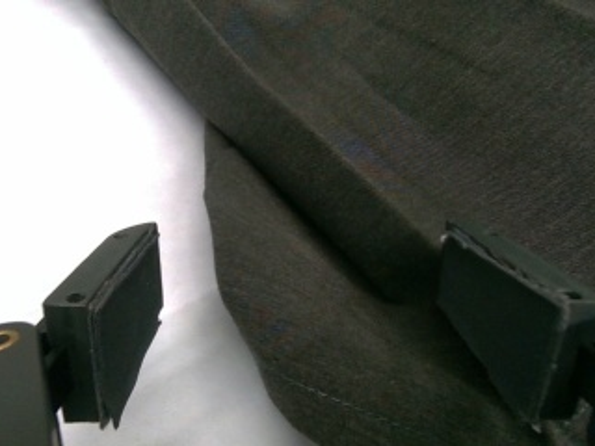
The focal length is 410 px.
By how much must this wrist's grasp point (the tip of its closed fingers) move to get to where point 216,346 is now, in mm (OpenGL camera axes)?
(-28, -38, -31)

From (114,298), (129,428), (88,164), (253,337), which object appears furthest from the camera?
(88,164)

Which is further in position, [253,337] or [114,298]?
[253,337]

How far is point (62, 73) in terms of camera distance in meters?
0.191

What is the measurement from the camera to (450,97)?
0.195m

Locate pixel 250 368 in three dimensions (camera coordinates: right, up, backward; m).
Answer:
(-0.017, -0.052, -0.144)

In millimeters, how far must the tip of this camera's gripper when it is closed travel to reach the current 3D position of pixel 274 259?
10

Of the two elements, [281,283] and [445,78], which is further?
[445,78]

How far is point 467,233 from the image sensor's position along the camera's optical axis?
0.096 m

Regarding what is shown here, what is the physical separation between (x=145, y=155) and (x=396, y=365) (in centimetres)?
13.8

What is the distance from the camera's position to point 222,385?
0.454ft

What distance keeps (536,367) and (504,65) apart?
167mm

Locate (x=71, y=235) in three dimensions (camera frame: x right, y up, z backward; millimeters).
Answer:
(-89, -5, -150)

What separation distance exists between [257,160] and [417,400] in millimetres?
107

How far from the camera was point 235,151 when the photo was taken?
170 millimetres

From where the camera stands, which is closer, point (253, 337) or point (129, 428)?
point (253, 337)

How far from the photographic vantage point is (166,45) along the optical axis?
187 mm

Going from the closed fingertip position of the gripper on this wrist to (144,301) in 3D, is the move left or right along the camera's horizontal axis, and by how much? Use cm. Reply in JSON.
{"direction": "left", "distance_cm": 3.3}

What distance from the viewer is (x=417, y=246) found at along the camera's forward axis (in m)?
0.127

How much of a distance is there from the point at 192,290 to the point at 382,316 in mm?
73

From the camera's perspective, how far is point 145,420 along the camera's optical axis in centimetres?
12.7

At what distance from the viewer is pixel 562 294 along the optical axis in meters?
0.073

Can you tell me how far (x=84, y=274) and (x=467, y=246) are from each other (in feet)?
0.263

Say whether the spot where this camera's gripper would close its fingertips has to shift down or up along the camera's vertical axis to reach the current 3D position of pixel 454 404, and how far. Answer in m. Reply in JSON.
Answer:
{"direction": "down", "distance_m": 0.034}

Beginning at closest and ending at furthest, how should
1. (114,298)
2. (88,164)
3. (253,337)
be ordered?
(114,298), (253,337), (88,164)

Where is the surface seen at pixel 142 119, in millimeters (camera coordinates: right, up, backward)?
(-75, 50, -188)

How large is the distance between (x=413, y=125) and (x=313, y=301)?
0.118m
